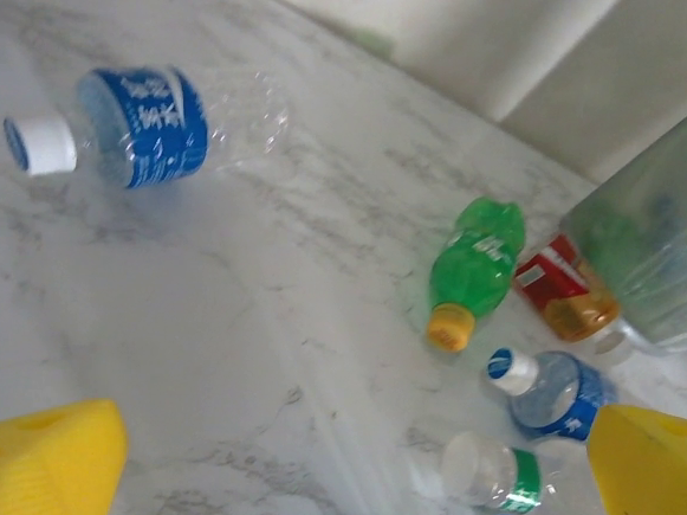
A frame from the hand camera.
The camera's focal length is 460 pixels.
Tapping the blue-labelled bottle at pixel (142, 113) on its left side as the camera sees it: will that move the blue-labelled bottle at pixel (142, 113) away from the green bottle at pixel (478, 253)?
no
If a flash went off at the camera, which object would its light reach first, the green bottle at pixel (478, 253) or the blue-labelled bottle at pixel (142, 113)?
the blue-labelled bottle
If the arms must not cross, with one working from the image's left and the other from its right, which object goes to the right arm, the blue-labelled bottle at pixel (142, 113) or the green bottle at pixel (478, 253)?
the green bottle
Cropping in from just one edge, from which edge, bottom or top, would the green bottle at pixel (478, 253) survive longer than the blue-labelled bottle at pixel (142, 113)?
top
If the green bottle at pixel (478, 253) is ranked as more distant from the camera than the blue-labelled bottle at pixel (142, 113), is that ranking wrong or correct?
correct
